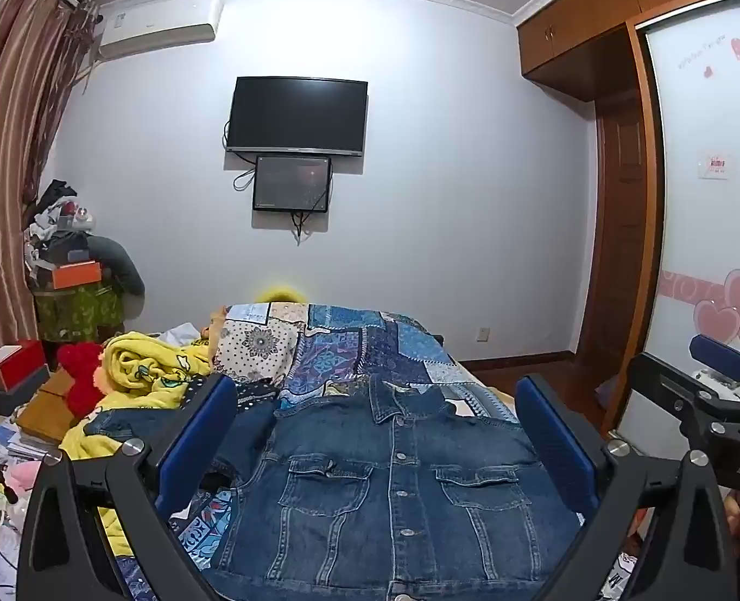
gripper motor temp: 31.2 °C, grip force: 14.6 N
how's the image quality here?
fairly clear, with wide-angle distortion
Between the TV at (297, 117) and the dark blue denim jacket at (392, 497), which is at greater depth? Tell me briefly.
Looks like the TV.
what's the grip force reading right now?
the grip force is reading 14.6 N.
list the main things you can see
denim jacket, patchwork bedspread, yellow fabric, wall screens, air conditioner, curtain, gripper jaws
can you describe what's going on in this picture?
it's a cluttered bedroom with a denim jacket laid out on a bed, seen between the jaws of a gripper. there's a patchwork cover on the bed and a messy pile of clothes and boxes on the left. two screens hang on the pale wall at the back.
